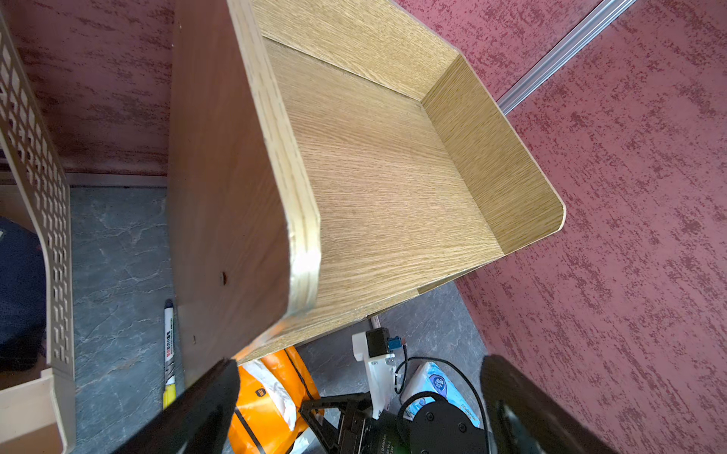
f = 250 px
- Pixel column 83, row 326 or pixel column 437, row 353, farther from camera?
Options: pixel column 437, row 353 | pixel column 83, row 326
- pixel column 437, row 353
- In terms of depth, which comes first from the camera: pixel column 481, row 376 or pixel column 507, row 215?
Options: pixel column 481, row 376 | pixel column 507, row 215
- pixel column 481, row 376
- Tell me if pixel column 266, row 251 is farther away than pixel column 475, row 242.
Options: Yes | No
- No
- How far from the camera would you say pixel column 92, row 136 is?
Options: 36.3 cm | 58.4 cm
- 36.3 cm
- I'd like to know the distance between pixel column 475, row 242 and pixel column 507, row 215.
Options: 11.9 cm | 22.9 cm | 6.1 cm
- 6.1 cm
